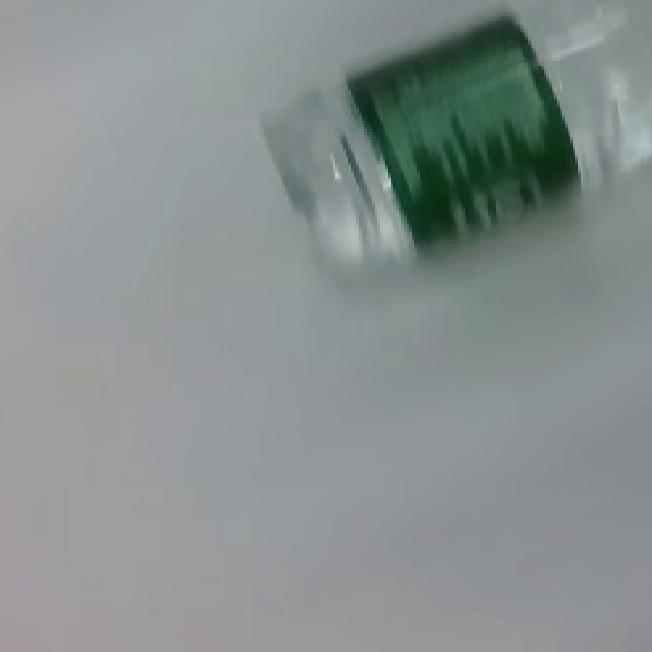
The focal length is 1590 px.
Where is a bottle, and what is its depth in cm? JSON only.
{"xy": [553, 98], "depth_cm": 46.4}
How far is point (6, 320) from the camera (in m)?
0.512
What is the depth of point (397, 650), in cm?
39.6
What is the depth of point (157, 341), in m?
0.491
